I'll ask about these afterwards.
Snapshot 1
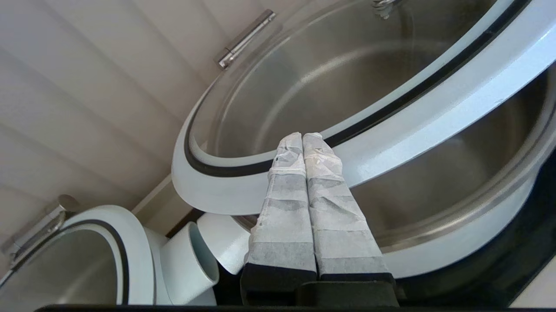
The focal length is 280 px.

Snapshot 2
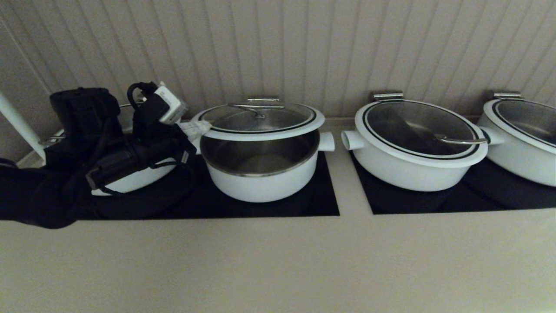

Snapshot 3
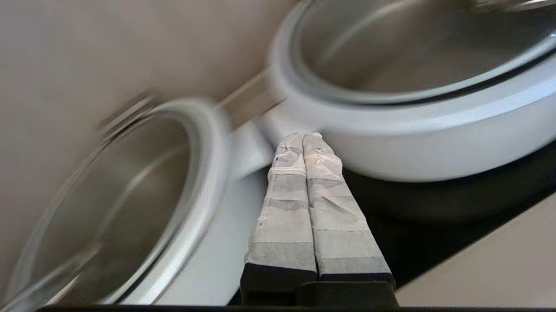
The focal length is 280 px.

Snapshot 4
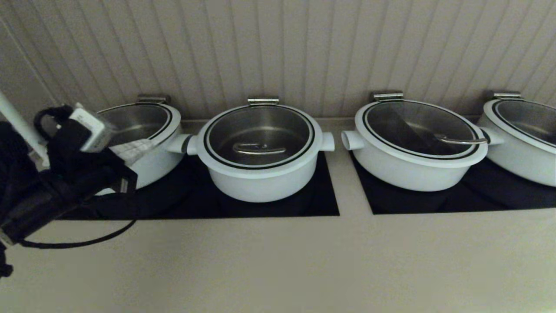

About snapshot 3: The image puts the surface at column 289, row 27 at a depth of 38.6 cm.
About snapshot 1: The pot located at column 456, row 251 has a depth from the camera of 23.2 cm.
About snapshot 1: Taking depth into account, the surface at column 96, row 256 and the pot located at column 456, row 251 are 43.6 cm apart.
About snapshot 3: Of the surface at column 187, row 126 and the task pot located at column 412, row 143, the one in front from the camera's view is the task pot located at column 412, row 143.
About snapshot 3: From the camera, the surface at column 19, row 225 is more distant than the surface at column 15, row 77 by 16.7 cm.
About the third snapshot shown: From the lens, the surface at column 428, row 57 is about 37.4 cm away.
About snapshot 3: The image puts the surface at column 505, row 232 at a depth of 25.1 cm.
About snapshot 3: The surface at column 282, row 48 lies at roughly 35.8 cm from the camera.
